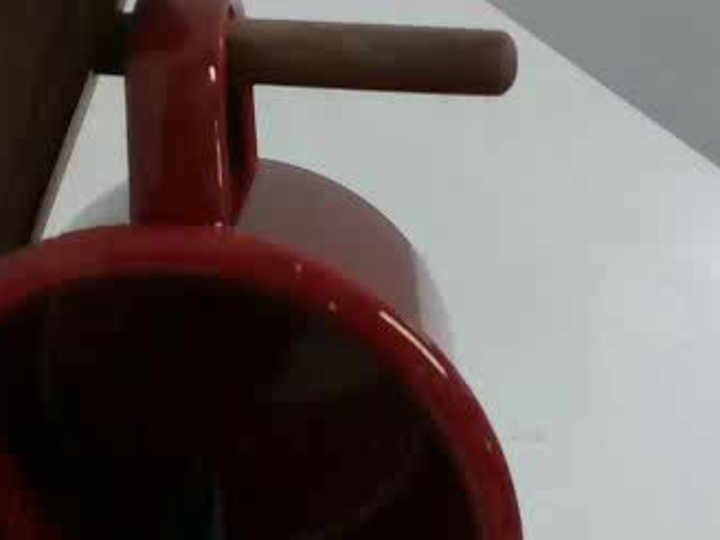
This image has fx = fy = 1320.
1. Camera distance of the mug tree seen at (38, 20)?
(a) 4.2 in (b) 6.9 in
(b)
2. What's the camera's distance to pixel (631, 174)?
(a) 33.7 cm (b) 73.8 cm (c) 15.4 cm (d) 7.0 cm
(b)
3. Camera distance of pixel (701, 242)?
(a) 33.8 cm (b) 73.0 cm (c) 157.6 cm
(b)
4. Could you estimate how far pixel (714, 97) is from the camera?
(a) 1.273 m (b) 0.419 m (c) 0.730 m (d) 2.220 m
(a)
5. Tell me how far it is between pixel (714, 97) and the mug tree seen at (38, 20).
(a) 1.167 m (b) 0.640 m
(a)
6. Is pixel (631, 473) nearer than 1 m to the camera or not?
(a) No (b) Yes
(b)
